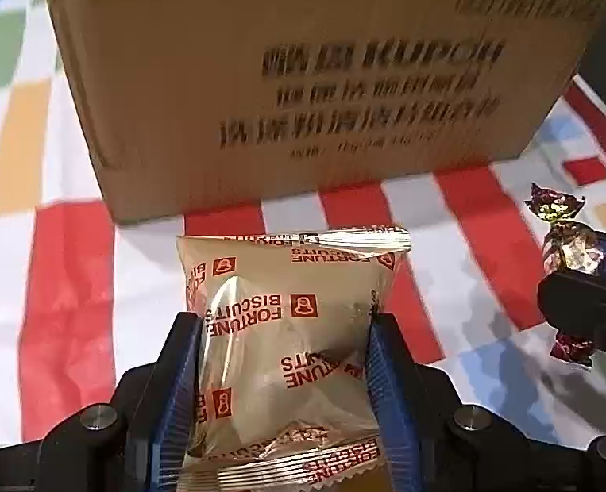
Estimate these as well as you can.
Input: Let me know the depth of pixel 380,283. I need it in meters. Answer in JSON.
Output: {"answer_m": 0.124}
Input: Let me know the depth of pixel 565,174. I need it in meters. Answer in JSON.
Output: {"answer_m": 0.269}
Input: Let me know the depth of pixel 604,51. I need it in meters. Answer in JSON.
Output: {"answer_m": 0.569}
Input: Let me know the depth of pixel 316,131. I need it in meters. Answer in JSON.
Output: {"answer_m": 0.198}
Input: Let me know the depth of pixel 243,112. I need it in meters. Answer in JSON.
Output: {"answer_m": 0.176}
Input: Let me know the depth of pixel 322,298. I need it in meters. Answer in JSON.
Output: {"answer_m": 0.115}
